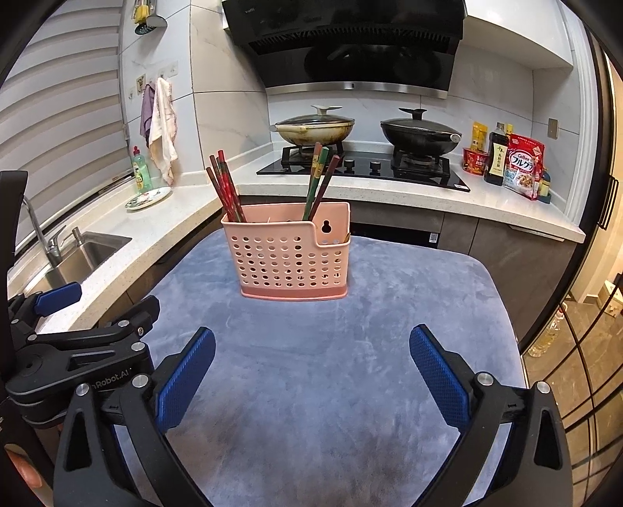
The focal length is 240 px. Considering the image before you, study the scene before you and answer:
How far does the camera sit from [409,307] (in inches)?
14.88

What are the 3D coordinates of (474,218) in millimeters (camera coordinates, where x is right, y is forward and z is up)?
(500, 619, 135)

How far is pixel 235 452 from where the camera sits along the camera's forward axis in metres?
0.203

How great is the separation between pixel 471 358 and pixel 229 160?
1028mm

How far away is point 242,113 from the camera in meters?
0.918

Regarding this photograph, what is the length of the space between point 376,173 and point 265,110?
777mm

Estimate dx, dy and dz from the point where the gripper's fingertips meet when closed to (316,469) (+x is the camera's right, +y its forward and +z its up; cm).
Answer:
(0.3, 6.2, -18.9)

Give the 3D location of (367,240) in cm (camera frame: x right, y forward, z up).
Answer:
(12.6, 55.1, 5.1)

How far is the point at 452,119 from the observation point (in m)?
0.891

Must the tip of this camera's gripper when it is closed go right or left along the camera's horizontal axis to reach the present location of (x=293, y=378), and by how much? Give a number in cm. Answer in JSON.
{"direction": "left", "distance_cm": 2.7}

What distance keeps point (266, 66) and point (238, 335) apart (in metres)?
1.166

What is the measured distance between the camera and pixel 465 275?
16.94 inches

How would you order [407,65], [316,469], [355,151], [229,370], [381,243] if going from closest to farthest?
[316,469]
[229,370]
[381,243]
[407,65]
[355,151]

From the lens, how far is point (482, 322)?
1.085 feet

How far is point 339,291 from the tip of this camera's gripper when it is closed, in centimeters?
27.7

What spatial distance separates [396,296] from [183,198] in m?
0.714

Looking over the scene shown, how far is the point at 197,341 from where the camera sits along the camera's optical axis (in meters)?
0.088

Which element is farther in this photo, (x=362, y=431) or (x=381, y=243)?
(x=381, y=243)

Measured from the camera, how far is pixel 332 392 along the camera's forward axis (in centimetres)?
27.2

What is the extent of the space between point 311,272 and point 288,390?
0.179m

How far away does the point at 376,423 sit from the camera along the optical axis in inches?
9.13

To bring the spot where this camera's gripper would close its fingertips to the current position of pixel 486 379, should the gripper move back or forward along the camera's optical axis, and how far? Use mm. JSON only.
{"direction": "back", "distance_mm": 70}

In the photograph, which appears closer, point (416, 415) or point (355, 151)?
point (416, 415)

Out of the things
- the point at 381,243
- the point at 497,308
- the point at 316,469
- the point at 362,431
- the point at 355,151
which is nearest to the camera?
the point at 316,469

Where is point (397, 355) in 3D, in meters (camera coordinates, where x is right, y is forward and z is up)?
(0.119, 0.309, -0.131)

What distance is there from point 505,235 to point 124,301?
108.0 cm

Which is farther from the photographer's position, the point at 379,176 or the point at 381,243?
the point at 379,176
